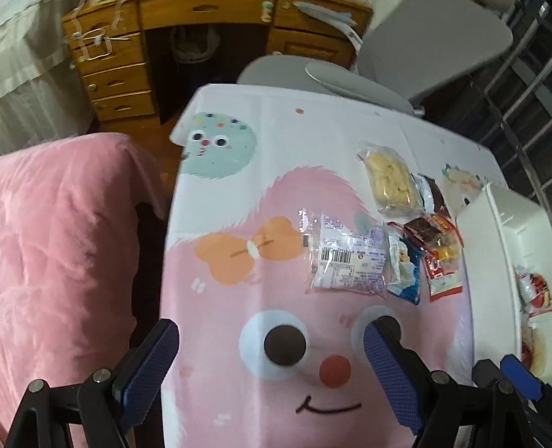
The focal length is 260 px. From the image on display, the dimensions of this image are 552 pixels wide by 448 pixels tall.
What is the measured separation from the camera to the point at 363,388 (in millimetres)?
219

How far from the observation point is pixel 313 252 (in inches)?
9.89

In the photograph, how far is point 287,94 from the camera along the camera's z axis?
0.393 metres

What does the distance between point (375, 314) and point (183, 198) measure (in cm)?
25.2

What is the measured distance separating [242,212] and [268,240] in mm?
43

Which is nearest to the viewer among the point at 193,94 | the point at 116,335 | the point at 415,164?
the point at 415,164

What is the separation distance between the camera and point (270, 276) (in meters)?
0.259

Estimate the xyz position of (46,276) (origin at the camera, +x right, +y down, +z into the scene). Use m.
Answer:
(-0.414, 0.079, 0.326)

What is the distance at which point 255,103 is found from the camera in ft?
1.218

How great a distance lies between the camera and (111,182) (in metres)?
0.447

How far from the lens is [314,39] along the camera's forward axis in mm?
833

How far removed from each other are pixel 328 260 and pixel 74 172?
0.507 meters

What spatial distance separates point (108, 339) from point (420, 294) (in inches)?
20.93

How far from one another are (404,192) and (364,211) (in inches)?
2.36

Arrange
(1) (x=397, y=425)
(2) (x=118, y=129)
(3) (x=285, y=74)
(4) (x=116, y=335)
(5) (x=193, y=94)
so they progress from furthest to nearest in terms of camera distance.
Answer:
1. (5) (x=193, y=94)
2. (2) (x=118, y=129)
3. (3) (x=285, y=74)
4. (4) (x=116, y=335)
5. (1) (x=397, y=425)

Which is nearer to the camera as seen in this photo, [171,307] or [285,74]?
[171,307]

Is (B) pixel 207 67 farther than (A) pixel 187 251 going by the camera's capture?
Yes

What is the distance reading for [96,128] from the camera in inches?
44.07

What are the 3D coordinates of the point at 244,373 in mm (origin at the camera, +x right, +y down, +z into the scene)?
(-29, 139, 214)

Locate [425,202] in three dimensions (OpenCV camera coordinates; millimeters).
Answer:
(205, -34, 315)

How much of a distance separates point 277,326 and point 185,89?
1.455 metres

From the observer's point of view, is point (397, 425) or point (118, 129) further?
point (118, 129)

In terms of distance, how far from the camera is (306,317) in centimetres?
24.6
